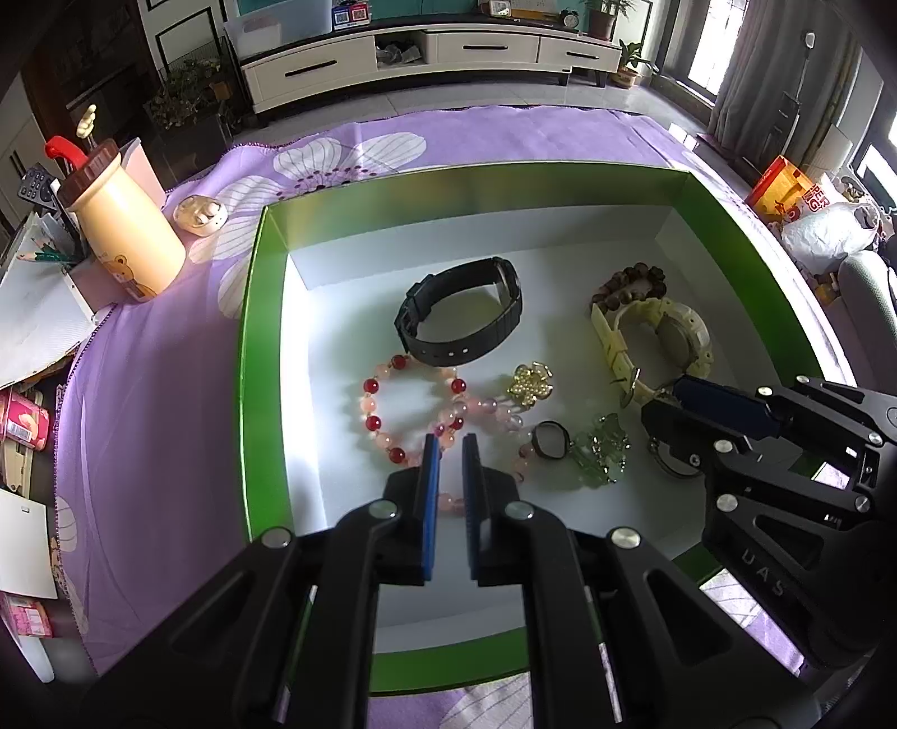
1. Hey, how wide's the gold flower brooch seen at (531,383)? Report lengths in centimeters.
About 2.5 cm
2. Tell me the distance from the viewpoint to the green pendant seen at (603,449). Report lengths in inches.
About 6.4 in
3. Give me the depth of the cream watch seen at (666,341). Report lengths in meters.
About 0.178 m
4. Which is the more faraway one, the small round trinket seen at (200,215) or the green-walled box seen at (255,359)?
The small round trinket
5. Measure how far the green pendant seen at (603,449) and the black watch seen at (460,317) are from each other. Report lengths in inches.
About 4.3 in
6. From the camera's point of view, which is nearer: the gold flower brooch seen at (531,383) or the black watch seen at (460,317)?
The gold flower brooch
